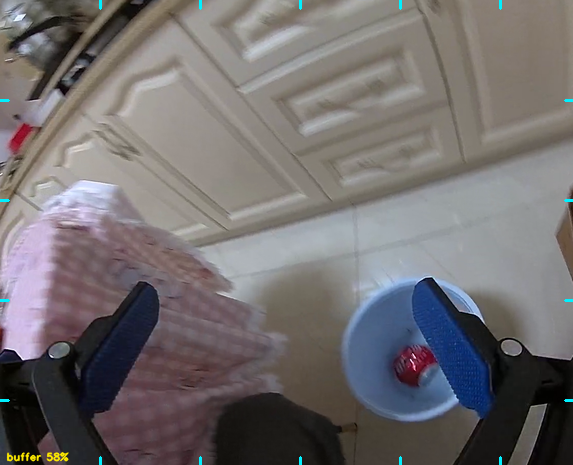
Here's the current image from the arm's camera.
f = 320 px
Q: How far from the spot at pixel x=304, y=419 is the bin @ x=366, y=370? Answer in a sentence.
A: I'd say 29.7 cm.
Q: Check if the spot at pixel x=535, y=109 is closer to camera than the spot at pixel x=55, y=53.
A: Yes.
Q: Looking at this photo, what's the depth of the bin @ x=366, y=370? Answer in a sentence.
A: Its depth is about 55.8 cm.
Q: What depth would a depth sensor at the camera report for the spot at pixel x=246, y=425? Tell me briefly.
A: 28.7 cm, roughly.
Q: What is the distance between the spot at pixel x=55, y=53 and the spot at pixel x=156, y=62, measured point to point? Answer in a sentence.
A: It comes to 61.0 cm.
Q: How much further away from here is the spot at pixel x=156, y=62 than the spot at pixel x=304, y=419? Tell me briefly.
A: 24.8 cm behind.
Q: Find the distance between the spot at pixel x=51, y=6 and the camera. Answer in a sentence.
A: It's about 62.1 cm away.
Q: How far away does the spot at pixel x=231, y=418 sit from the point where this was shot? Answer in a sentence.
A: I'd estimate 30.2 cm.
